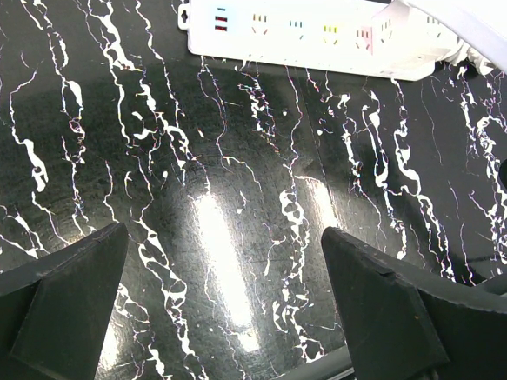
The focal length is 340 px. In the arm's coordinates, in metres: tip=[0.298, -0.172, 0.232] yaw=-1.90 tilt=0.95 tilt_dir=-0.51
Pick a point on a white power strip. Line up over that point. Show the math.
White power strip: at (307, 32)
Where the gripper would land: (176, 222)
Gap right in the picture ~ 0.135 m
Gap up in the picture ~ 0.211 m
Picture right, in the arm's axes = (cos(yaw), sin(yaw)) = (cos(-1.90), sin(-1.90)) = (-0.323, -0.946)
Picture up, in the arm's axes = (-sin(yaw), cos(yaw)) = (0.946, -0.323)
Move = gap right * picture right + gap up * picture up = 0.135 * (-0.323, -0.946) + 0.211 * (0.946, -0.323) = (0.156, -0.196) m
Goal = tip + move = (0.298, -0.172) + (0.156, -0.196) = (0.454, -0.368) m
Length of the move = sqrt(0.156**2 + (-0.196)**2) = 0.251 m
Lined up to begin with (within 0.02 m)? 0.251 >= 0.02, so no
